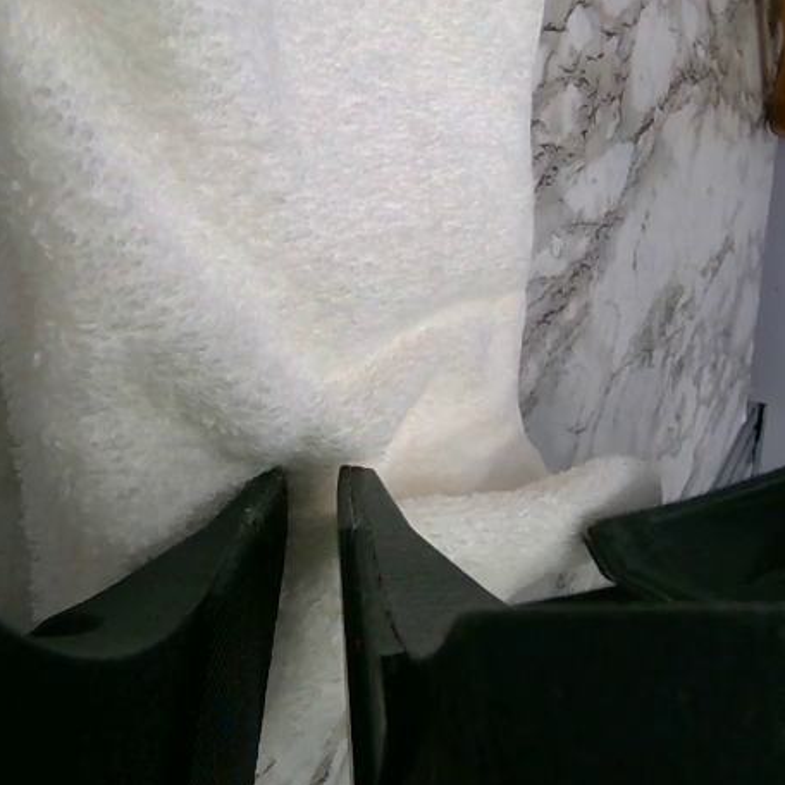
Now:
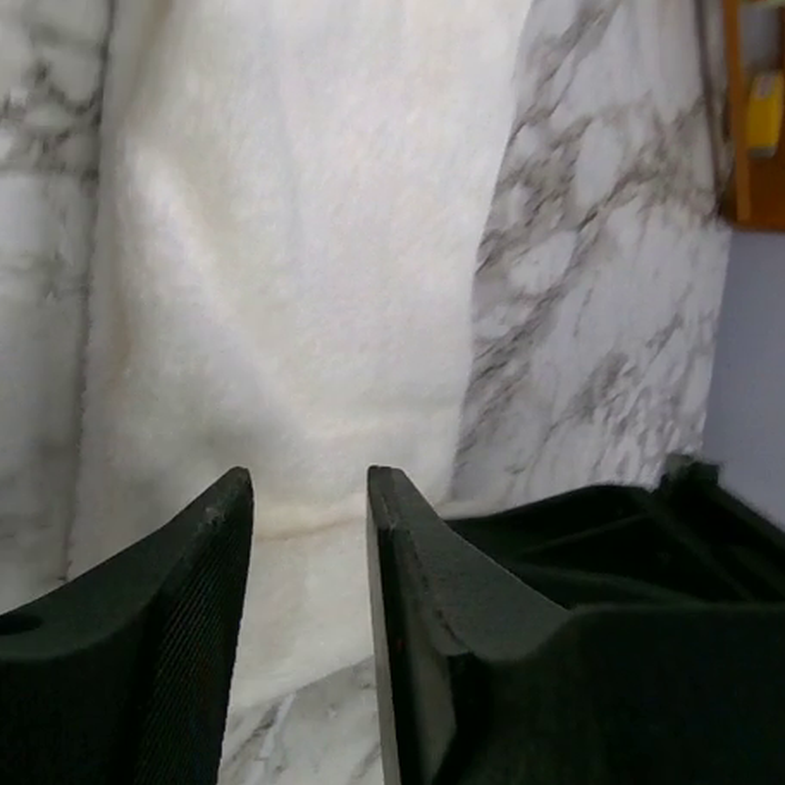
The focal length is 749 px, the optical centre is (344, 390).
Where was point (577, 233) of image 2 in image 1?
[634, 144]
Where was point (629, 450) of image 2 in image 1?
[685, 391]
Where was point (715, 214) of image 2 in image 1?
[762, 120]
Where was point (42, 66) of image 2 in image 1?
out of view
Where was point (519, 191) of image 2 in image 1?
[572, 93]
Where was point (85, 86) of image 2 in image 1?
out of view
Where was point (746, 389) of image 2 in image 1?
out of view
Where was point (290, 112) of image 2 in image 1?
out of view
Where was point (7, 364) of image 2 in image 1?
out of view
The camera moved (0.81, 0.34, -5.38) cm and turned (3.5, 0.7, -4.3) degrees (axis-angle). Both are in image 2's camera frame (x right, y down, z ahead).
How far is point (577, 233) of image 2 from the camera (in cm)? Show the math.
Same point in image 1: (634, 144)
Lens distortion: small
Corrected for the turn = (634, 144) rotated by (-3.5, -0.7, 4.3) degrees = (634, 216)
Disparity in x = 634 - 577 = 57 px
Pixels from centre = 634 - 344 = 290 px
Depth = (focal length * move right - pixels from centre * move ahead) / disparity = (749 * 0.81 - 290 * (-5.38)) / 57 = (606.69 - (-1560.2)) / 57 = 2166.89 / 57 = 38.0 cm
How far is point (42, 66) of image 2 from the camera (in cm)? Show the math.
Same point in image 1: out of view, so can't triangulate
Depth by eye ≈ 14.0 cm
